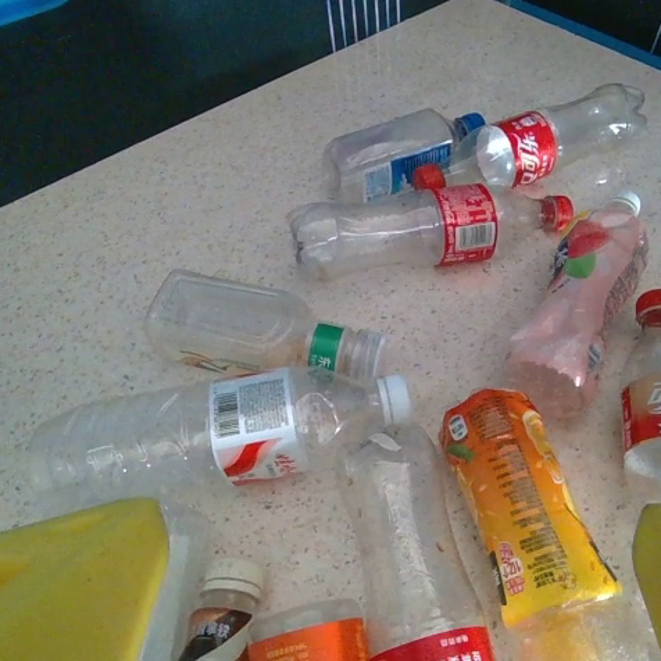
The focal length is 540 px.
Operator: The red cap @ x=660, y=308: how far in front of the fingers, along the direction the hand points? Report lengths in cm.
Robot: Close to 28.5 cm.
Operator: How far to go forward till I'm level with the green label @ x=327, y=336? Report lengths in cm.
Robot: Looks like 25.9 cm.
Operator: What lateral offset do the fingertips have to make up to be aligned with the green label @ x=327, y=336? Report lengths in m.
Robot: 0.049 m to the left.
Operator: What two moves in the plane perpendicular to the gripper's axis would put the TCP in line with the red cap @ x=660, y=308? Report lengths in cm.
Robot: It's 18.6 cm to the right and 8.6 cm down in the gripper's frame.
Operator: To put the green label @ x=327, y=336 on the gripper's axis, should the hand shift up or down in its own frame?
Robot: You'd move down.
